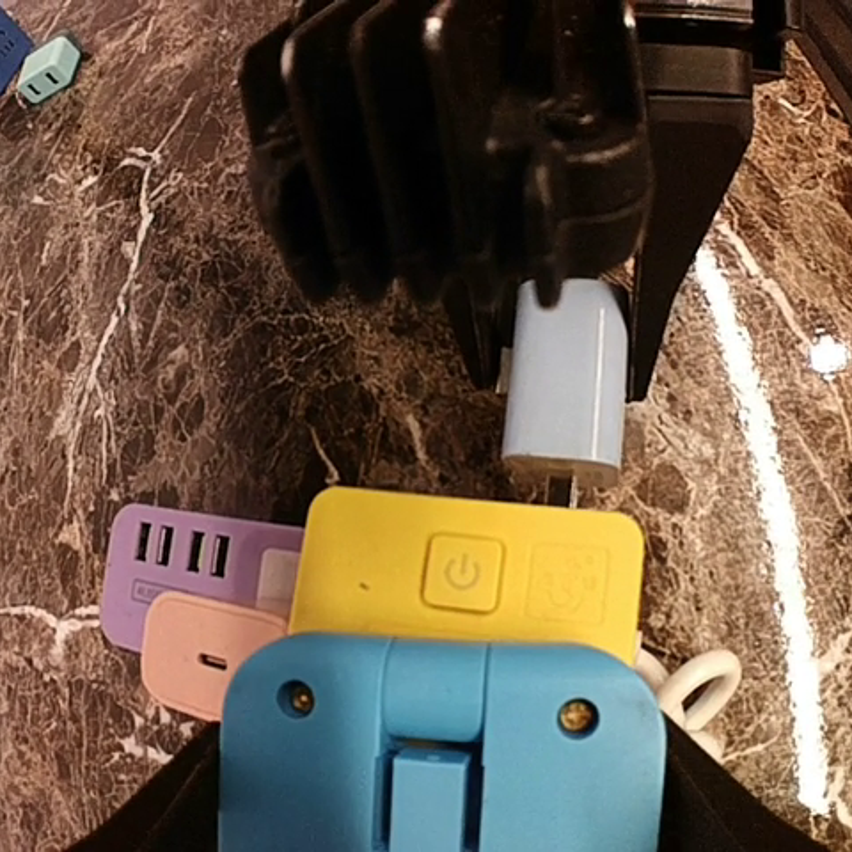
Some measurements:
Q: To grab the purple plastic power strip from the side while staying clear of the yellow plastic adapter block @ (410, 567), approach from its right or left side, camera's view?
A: Left
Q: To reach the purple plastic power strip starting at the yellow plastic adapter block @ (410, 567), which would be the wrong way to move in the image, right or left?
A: Right
